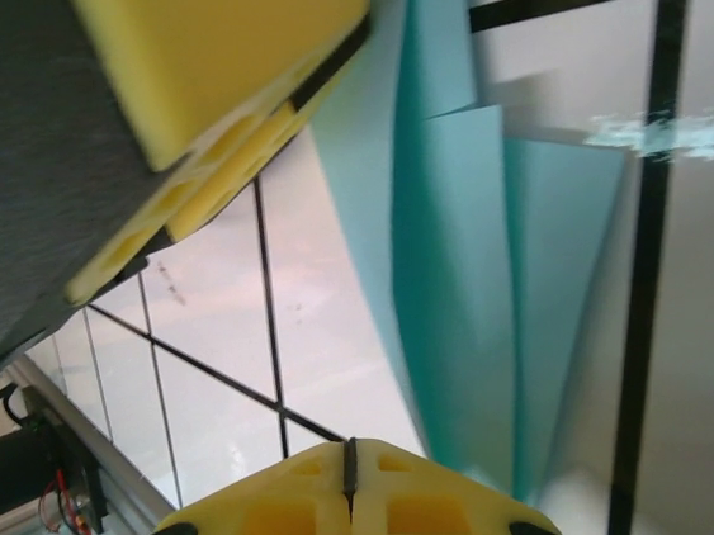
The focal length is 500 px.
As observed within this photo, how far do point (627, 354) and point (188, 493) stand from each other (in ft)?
0.74

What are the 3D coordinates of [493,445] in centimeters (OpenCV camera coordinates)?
(2.9, 3.8, 10.5)

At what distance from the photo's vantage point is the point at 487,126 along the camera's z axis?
9.1 cm

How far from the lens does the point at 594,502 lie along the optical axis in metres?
0.09

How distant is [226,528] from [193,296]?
138 millimetres

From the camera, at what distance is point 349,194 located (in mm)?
119

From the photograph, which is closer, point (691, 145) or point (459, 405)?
point (691, 145)

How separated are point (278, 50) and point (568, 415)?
78 mm

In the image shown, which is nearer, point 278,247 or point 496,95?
point 496,95

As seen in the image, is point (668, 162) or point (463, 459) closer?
point (668, 162)

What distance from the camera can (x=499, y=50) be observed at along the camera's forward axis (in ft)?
0.29

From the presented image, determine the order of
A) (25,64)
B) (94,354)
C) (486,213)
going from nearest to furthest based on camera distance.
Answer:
(25,64) → (486,213) → (94,354)

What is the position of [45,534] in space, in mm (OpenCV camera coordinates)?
(-271, 232, 414)

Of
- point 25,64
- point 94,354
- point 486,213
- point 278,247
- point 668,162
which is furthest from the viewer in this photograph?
point 94,354

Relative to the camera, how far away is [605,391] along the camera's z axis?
86mm

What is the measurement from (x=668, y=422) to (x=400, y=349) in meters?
0.06

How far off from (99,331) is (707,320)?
29.8 centimetres

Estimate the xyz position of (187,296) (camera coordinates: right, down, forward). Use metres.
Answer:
(-0.067, 0.011, 0.194)

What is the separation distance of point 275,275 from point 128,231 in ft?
0.28

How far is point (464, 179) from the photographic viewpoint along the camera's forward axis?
0.318ft

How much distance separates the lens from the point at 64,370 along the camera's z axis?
38.6 cm

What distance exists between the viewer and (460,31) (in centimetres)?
9.1

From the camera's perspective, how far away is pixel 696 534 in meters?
0.08
